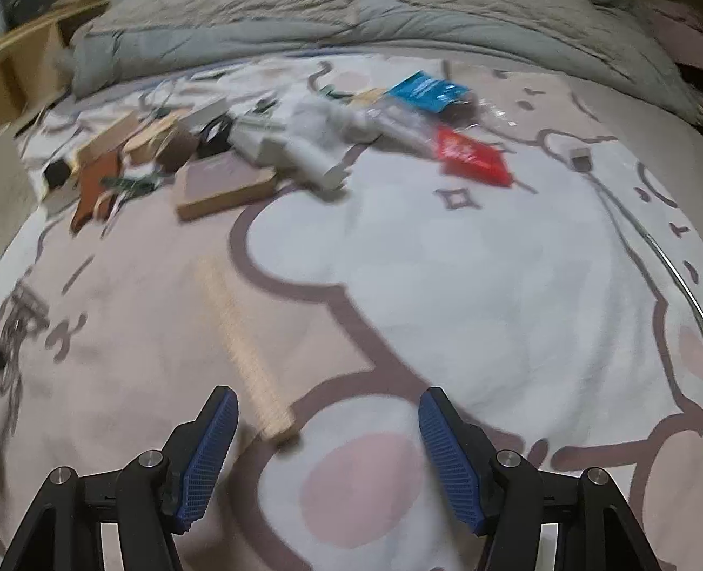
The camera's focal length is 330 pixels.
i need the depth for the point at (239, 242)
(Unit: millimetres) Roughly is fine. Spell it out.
One hundred eighty-seven millimetres
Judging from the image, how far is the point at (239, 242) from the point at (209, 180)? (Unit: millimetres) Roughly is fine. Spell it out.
Sixty-eight millimetres
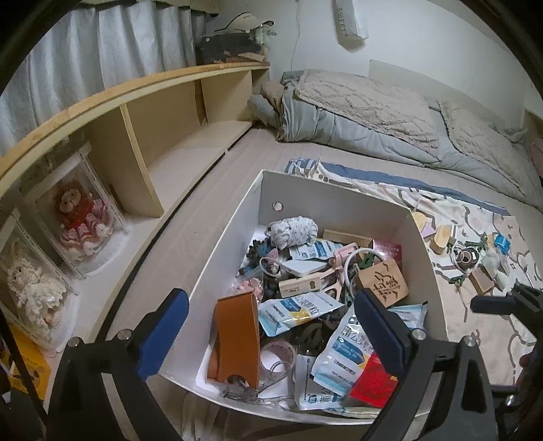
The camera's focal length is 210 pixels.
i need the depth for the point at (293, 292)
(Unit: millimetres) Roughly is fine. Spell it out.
Two hundred sixty-one millimetres
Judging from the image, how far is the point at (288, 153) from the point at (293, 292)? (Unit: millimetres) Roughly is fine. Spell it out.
Five hundred thirty-five millimetres
